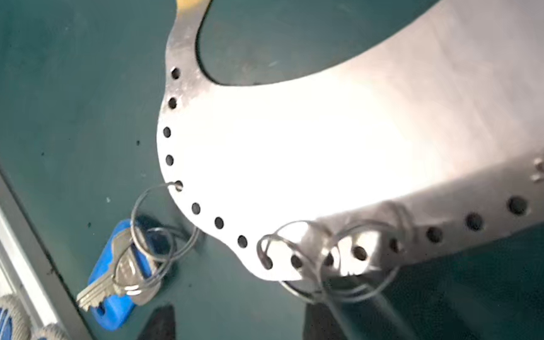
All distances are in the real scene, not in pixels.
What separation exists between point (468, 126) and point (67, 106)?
0.503 feet

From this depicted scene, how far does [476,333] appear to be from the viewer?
0.112 m

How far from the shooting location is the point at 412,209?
11.4cm

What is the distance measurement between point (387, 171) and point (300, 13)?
0.047m

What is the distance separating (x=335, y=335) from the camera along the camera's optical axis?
90mm

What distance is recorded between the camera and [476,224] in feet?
0.353

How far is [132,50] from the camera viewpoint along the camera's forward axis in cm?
15.2

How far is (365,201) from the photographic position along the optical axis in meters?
0.119

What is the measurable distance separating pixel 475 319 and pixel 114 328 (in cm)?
12.8

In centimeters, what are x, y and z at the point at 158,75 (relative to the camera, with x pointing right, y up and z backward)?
(-4.1, 3.3, -14.8)

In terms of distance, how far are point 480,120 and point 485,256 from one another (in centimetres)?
2.9

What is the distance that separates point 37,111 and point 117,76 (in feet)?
0.185

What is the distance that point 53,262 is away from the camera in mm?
194

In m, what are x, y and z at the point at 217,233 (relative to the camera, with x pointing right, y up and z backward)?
(-0.018, -0.018, -0.143)

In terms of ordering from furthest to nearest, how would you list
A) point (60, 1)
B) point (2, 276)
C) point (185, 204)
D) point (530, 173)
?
1. point (2, 276)
2. point (60, 1)
3. point (185, 204)
4. point (530, 173)

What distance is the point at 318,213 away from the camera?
126 millimetres

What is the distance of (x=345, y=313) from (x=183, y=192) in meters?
0.061

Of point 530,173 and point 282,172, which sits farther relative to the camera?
point 282,172

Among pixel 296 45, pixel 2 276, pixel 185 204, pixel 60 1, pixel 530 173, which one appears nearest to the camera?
pixel 530 173

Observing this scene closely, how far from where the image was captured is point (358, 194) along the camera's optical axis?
0.119m

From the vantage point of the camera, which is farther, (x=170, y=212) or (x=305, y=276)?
(x=170, y=212)

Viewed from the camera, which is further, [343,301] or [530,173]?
[343,301]

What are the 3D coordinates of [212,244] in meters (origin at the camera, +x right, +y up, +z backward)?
(-0.020, -0.022, -0.146)
